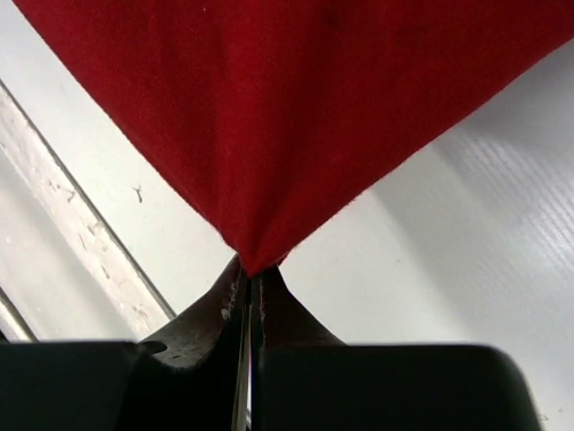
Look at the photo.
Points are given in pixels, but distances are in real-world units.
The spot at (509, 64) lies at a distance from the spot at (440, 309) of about 133 mm.
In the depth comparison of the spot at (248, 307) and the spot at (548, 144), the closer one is the spot at (248, 307).
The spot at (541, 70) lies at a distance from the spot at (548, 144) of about 28 mm.
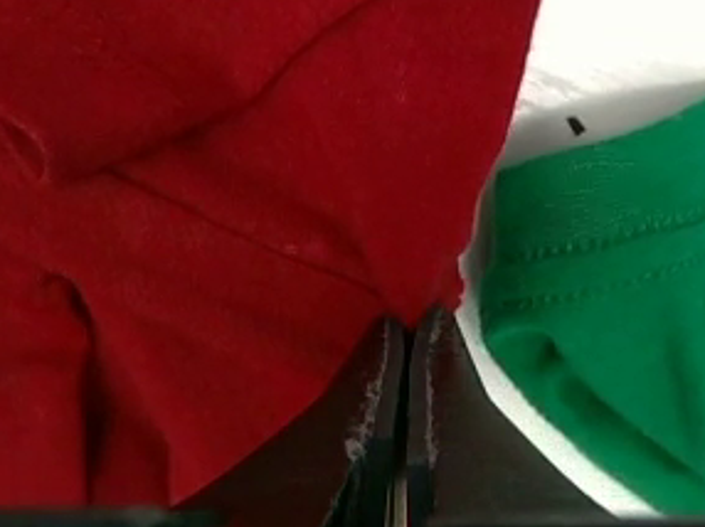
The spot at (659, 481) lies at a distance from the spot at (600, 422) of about 21 mm.
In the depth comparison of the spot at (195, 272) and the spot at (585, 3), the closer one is the spot at (195, 272).
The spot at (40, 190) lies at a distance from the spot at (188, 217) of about 20 mm.
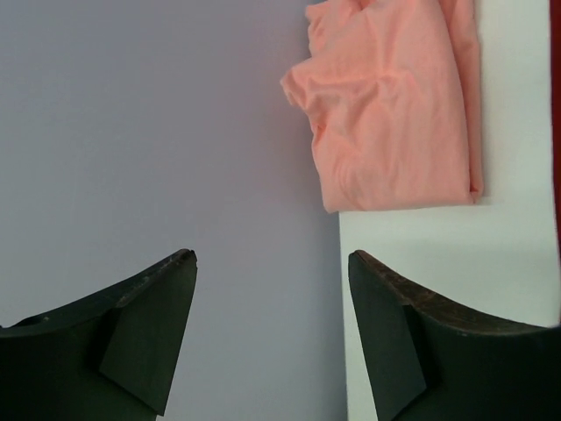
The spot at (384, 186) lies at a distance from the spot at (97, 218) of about 300 mm.
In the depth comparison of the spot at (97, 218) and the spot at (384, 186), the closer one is the spot at (384, 186).
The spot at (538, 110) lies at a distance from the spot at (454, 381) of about 235 mm.
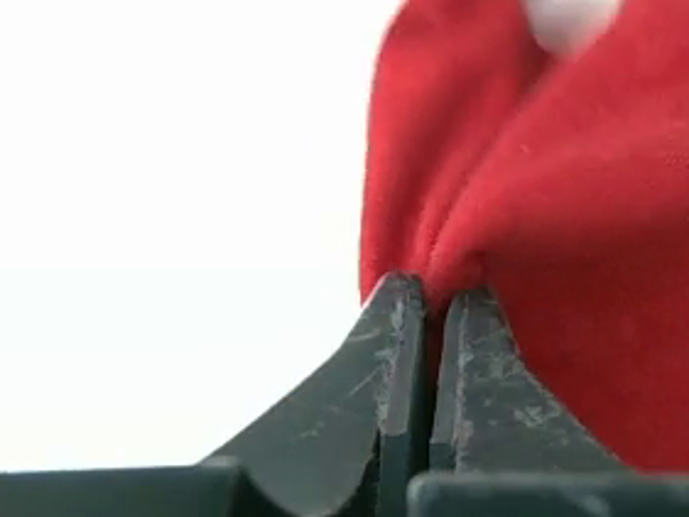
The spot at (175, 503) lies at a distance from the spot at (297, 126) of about 266 mm.
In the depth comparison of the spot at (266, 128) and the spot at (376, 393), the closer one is the spot at (376, 393).
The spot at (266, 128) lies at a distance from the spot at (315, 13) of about 40 mm.
